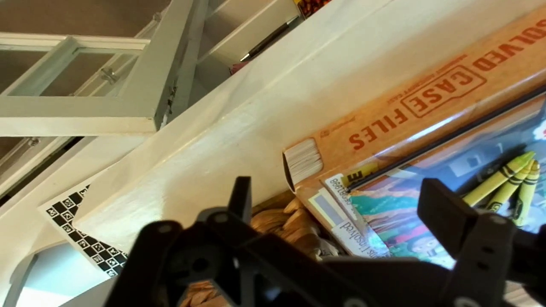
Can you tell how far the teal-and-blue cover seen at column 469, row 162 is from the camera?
22.3 centimeters
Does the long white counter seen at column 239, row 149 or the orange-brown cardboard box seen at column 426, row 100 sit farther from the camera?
The long white counter
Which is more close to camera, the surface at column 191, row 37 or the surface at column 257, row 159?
The surface at column 257, row 159
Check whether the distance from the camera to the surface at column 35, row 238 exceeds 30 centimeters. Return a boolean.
True
